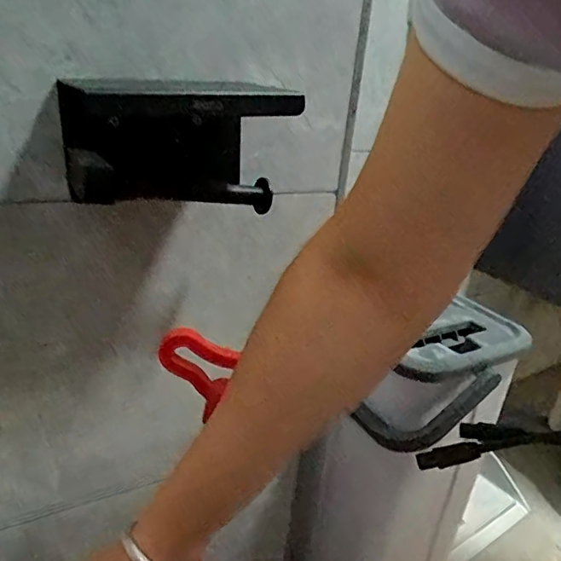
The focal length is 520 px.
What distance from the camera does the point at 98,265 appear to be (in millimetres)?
438

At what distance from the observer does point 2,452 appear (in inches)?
18.18

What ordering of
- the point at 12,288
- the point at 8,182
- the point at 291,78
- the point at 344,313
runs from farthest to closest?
the point at 291,78 → the point at 12,288 → the point at 8,182 → the point at 344,313

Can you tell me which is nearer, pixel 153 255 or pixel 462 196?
pixel 462 196

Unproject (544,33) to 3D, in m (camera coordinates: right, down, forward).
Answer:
(0.103, -0.096, 0.203)

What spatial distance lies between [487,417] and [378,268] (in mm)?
422

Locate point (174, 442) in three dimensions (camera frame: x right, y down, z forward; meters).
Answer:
(-0.112, 0.170, 0.551)

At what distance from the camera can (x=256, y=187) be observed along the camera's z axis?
0.403 m

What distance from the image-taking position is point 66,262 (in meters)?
0.422

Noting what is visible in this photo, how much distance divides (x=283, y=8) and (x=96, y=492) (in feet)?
1.587

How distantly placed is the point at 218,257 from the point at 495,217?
10.92 inches

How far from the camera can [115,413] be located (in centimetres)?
50.9

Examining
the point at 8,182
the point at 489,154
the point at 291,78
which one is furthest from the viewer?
the point at 291,78

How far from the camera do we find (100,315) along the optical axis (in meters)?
0.454

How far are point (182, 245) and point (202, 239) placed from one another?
2.0 cm

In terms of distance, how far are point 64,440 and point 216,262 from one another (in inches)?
8.63

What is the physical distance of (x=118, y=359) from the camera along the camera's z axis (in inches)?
19.08

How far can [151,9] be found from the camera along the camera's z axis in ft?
1.369

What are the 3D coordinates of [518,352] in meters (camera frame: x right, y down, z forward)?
(0.266, 0.080, 0.583)

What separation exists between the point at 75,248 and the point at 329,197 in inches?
9.62

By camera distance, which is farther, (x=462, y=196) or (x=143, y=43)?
(x=143, y=43)

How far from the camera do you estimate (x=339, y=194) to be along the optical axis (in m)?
0.528

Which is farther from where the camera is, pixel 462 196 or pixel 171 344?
pixel 171 344
